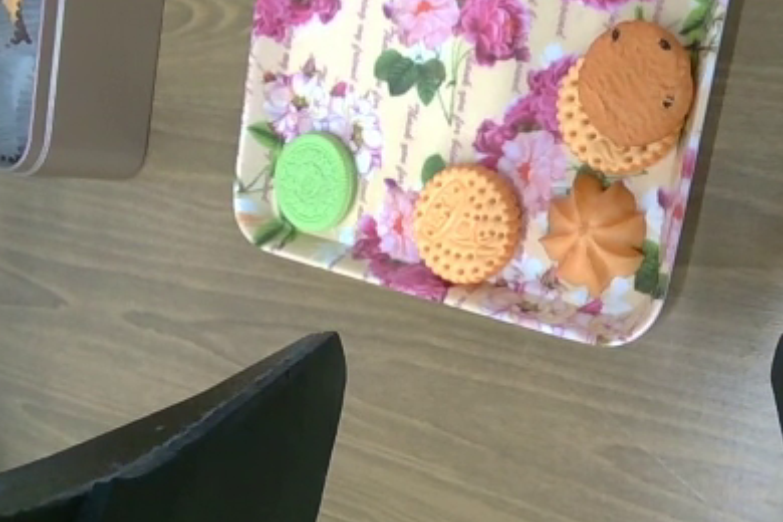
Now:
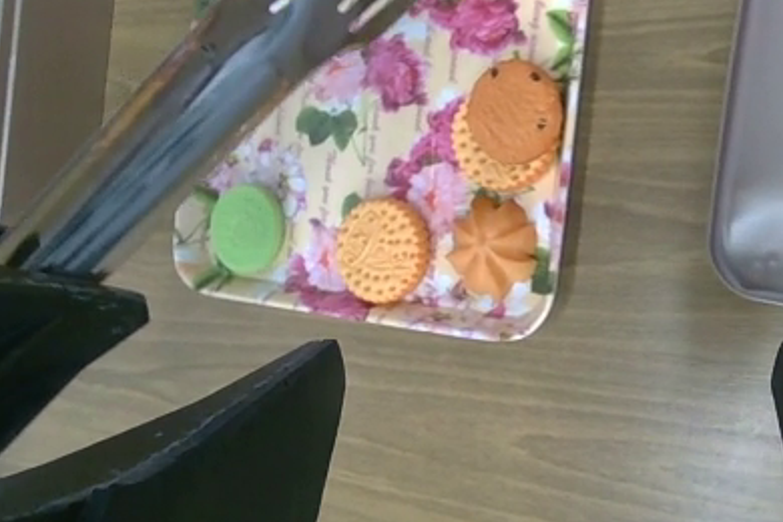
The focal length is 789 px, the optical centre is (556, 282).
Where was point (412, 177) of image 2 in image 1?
[505, 144]
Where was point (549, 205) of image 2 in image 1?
[664, 194]
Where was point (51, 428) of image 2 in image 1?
[101, 369]
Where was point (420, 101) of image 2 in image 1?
[520, 56]
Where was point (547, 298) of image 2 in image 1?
[654, 302]
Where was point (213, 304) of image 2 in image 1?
[274, 260]
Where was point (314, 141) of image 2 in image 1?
[394, 91]
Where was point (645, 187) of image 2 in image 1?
[780, 184]
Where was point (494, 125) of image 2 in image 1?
[610, 97]
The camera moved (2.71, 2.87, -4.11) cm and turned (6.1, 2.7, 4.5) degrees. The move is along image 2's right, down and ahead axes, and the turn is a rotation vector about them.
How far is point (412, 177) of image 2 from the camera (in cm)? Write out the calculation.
In image 1: (505, 144)
Lens distortion: small
Corrected for the turn = (505, 144) rotated by (-6.1, -2.7, -4.5) degrees = (461, 235)
Parallax in y = 235 - 177 = 58 px
Pixels from centre = 235 - 282 = -47 px
Depth = (focal length · move down - pixels from centre · move ahead) / parallax = (789 · 2.87 - (-47) · (-4.11)) / 58 = (2264.43 - 193.17) / 58 = 2071.26 / 58 = 35.7 cm
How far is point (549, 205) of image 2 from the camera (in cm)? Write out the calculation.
In image 1: (664, 194)
Lens distortion: small
Corrected for the turn = (664, 194) rotated by (-6.1, -2.7, -4.5) degrees = (622, 272)
Parallax in x = 622 - 549 = 73 px
Pixels from centre = 622 - 556 = 66 px
Depth = (focal length · move right - pixels from centre · move ahead) / parallax = (789 · 2.71 - 66 · (-4.11)) / 73 = (2138.19 - (-271.26)) / 73 = 2409.45 / 73 = 33.0 cm
